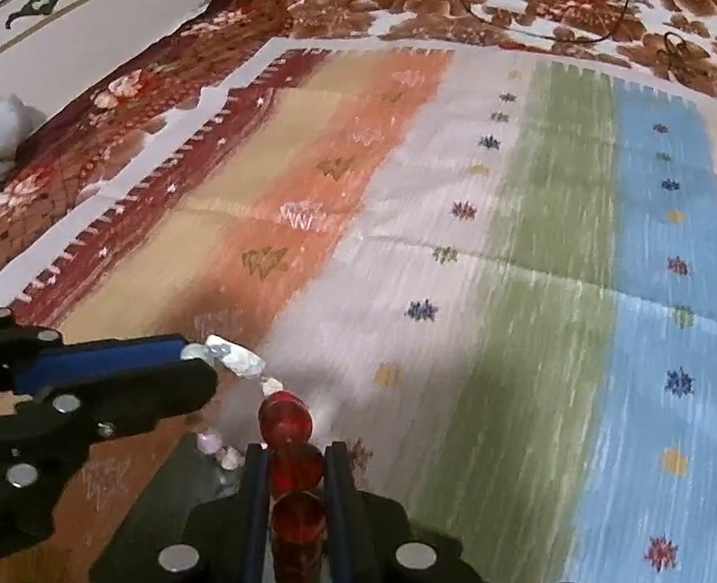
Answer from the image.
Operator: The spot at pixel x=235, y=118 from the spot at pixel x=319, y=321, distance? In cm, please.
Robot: 36.0 cm
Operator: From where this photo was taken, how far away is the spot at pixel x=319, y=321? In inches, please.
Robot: 13.9 in
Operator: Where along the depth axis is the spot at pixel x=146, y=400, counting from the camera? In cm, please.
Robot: 12.9 cm
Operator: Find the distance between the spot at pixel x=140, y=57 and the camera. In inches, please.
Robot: 31.6 in
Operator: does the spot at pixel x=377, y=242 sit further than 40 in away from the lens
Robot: no
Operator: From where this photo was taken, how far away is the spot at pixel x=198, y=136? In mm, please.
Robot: 577 mm
